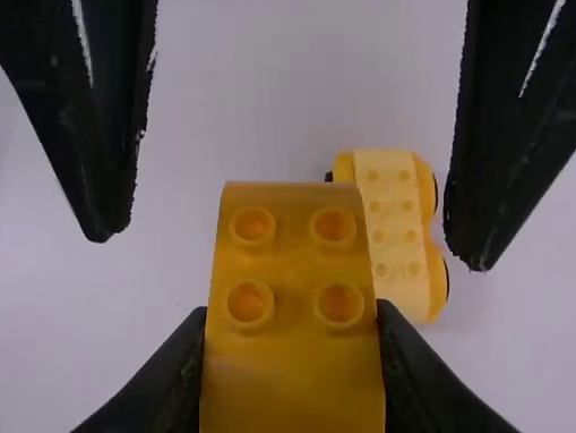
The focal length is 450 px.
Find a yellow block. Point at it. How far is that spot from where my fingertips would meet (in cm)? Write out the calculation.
Where the fingertips would meet: at (294, 329), depth: about 9.5 cm
Yellow block: at (293, 348), depth: about 7.7 cm
Forward = object depth - fingertip depth = 7.7 - 9.5 = -1.8 cm
Right of the fingertips: about 0.0 cm
Down from the fingertips: about -0.3 cm
Total distance = sqrt(forward^2 + right^2 + down^2) = sqrt((-1.8)^2 + 0.0^2 + (-0.3)^2) = 1.8 cm
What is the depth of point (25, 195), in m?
0.271
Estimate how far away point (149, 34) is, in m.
0.096
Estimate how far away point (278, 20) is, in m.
0.317
